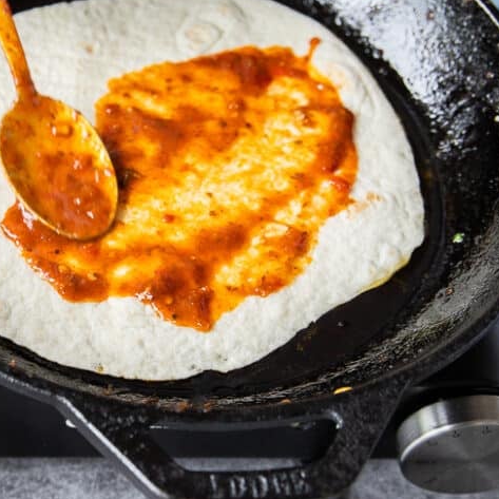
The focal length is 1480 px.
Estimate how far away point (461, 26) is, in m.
0.599
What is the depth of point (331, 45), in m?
0.615
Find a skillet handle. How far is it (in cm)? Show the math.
Pixel: (242, 483)
Opposite edges: (102, 452), (371, 452)
Size in the image = 371 - 102 = 269 px
True size: about 8.3 cm
Distance = focal length * true size / size in the image = 1480 * 8.3 / 269 = 45.7 cm
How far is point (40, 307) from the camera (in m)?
0.528
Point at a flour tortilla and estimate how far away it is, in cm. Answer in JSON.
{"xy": [79, 76], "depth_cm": 59.7}
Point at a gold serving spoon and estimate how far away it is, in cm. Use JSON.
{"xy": [41, 122], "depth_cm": 56.9}
